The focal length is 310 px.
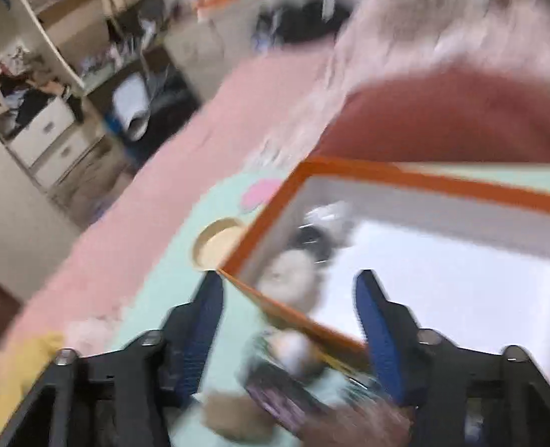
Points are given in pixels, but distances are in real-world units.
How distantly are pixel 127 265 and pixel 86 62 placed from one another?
5.387 feet

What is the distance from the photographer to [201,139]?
94.4 cm

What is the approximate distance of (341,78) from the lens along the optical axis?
740 millimetres

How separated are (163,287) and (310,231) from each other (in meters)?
0.193

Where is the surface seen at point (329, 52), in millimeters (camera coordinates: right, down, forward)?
(201, -638, 1023)

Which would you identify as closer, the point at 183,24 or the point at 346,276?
the point at 346,276

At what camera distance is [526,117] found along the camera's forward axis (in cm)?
24.9

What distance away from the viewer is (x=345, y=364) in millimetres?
197

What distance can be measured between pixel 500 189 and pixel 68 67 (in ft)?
6.539

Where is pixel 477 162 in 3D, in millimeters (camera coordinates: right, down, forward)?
(202, -58, 256)

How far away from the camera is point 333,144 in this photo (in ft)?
1.194

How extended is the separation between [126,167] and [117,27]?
1.039 m

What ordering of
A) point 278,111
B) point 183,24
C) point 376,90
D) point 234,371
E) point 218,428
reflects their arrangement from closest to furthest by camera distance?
point 218,428 < point 234,371 < point 376,90 < point 278,111 < point 183,24

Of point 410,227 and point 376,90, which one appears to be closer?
point 410,227

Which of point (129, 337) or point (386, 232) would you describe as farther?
point (129, 337)

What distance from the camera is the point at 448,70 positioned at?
336 mm

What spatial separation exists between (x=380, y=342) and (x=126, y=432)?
0.232ft

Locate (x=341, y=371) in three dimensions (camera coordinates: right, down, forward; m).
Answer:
(0.046, 0.107, 0.200)

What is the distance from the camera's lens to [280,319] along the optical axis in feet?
0.749

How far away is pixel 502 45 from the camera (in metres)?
0.335

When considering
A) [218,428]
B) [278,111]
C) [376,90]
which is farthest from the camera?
[278,111]

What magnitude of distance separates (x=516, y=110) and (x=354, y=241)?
250 millimetres

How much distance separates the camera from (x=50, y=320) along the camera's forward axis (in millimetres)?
644
